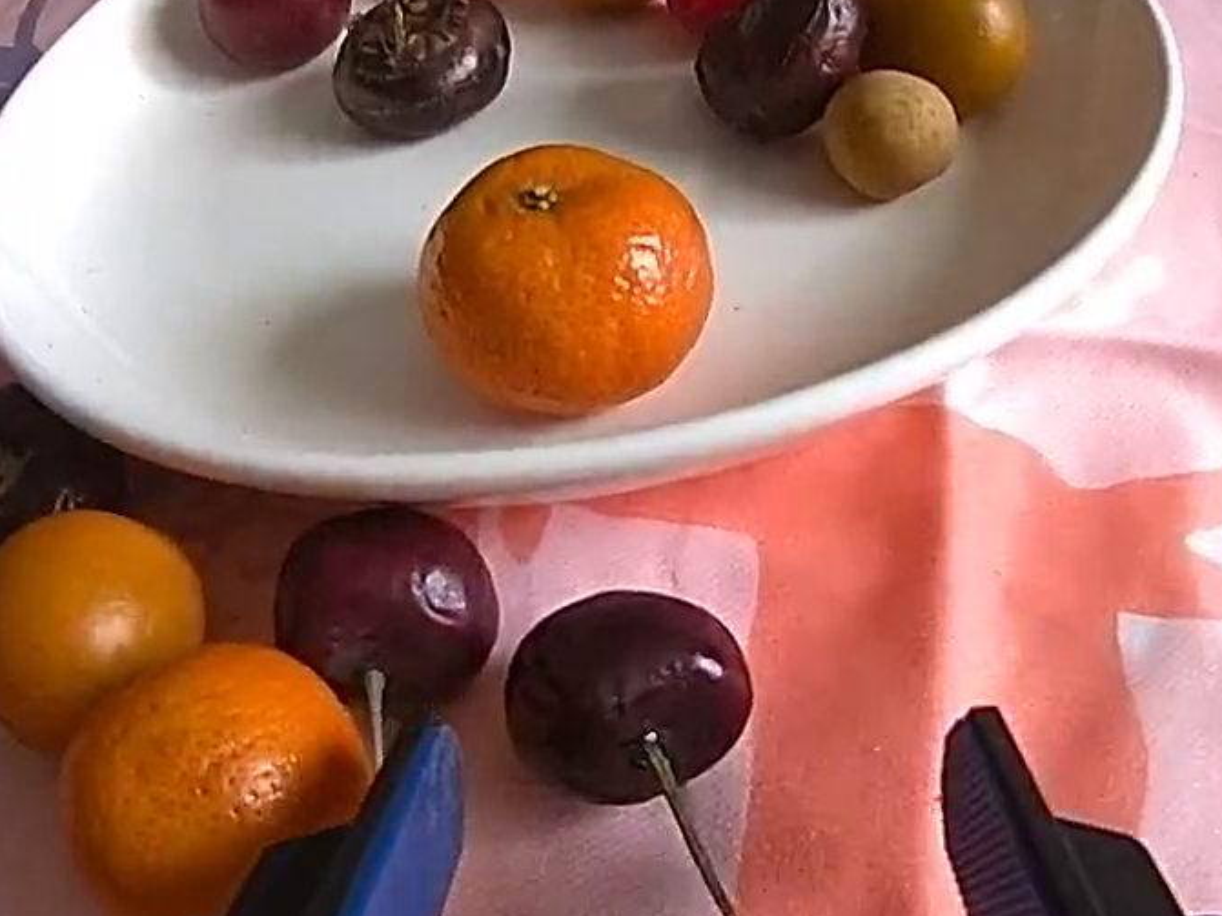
(1) Would the horizontal pixel coordinate of the centre be smaller than that of the small tan fruit at pixel (891, 132)?
a: no
b: yes
Solution: b
(2) Starting from the centre of the picture, which direction leads away from the small tan fruit at pixel (891, 132), right or left?
a: right
b: left
Solution: b
(3) Scanning sideways across the image, starting from which edge, right or left, would the white plate at pixel (193, 254) turn up sooner?
a: left
b: right
Solution: a
(4) To push the white plate at pixel (193, 254) off the farther of the photo's left and right edges, which side of it do I poke, right or left?
a: right
b: left
Solution: b
